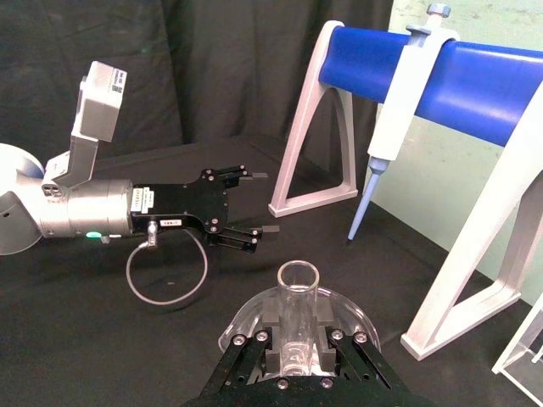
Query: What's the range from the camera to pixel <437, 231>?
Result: I'd say 822mm.
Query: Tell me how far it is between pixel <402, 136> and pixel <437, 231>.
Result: 592mm or so.
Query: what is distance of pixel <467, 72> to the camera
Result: It's 279mm away.
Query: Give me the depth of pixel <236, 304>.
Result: It's 378mm away.
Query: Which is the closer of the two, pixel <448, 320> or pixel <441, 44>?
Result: I'd say pixel <441, 44>.
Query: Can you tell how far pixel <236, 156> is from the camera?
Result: Depth: 723mm.
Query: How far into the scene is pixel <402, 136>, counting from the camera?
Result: 320mm or so.
